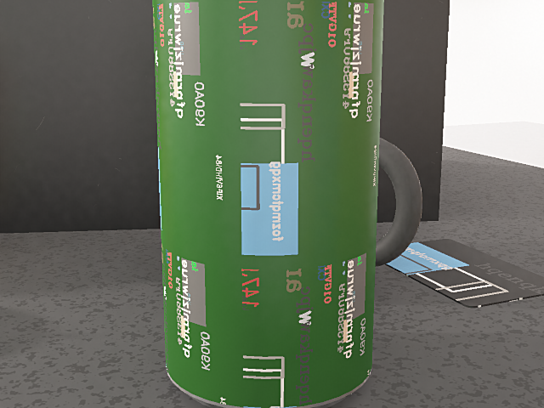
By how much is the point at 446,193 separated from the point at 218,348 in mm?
331

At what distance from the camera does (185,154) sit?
197mm

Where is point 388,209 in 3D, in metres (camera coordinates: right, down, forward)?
(0.067, 0.003, 0.424)

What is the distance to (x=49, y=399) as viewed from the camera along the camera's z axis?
0.221 m

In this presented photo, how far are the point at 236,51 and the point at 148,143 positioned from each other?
0.225 m

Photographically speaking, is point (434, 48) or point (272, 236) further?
point (434, 48)

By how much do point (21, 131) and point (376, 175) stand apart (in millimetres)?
245

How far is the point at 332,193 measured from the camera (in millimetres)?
196

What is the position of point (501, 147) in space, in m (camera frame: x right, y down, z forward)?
(1.541, -0.379, 4.916)

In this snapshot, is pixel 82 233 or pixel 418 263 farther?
pixel 82 233

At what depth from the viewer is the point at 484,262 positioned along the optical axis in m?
0.349

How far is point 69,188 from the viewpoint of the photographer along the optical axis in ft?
1.318

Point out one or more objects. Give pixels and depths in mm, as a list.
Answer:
- card (467, 274): 332 mm

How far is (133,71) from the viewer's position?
39.1 centimetres

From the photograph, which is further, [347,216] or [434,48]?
[434,48]

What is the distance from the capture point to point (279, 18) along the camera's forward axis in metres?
0.181

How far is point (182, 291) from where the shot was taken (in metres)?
0.209

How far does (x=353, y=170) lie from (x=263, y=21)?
1.84 inches
